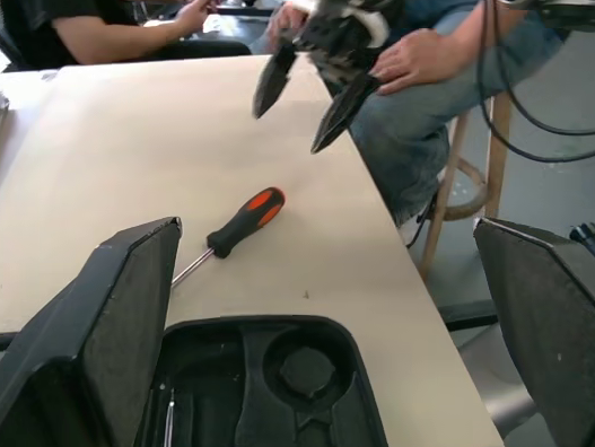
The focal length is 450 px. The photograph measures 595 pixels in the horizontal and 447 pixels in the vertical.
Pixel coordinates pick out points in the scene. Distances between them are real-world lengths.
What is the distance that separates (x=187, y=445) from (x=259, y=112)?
297 mm

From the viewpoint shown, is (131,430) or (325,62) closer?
(131,430)

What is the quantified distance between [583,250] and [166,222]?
0.08 meters

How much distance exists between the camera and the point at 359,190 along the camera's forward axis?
1.461 feet

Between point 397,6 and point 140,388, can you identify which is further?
point 397,6

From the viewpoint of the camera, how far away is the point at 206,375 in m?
0.28

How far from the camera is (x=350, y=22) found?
0.34 metres

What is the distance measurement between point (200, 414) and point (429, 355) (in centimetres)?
15.4

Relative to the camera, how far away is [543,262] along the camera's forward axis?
0.08 metres

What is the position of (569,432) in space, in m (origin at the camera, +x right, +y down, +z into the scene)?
(0.043, 0.033, 0.071)

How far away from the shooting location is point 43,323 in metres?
0.06

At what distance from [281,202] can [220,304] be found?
11.5 centimetres

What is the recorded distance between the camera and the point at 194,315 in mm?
338

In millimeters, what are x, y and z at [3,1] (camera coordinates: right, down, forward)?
(-564, -428, 832)

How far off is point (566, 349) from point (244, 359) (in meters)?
0.23

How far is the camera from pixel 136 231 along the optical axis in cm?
8.9

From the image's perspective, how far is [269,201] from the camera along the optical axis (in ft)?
1.32

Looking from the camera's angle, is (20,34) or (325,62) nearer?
(325,62)

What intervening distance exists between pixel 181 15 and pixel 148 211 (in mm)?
747

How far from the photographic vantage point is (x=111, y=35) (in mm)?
892

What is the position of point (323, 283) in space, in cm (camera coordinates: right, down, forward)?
(2.1, 4.8, 35.7)

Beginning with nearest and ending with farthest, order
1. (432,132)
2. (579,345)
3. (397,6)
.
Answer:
(579,345) → (397,6) → (432,132)

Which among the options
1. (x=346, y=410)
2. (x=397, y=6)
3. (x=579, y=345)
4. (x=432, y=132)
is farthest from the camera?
(x=432, y=132)
